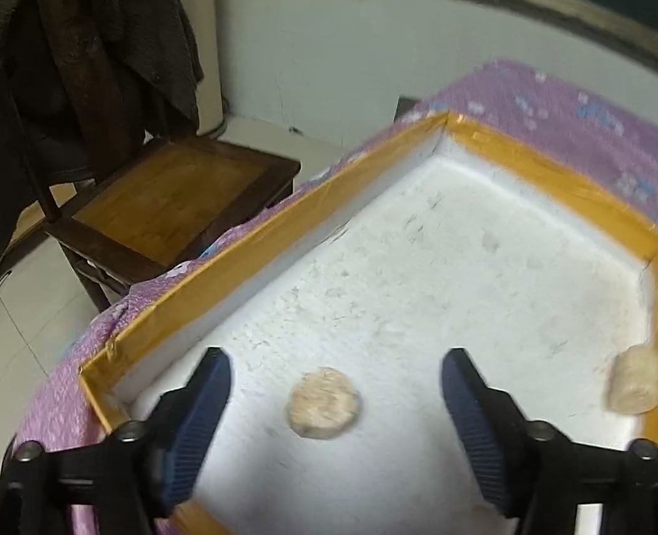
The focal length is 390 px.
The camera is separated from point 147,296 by 187 mm.
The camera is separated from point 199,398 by 94 mm.
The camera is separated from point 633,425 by 152 mm.
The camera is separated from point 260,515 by 125 mm.
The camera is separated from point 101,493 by 58 mm.
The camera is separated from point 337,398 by 147 mm.
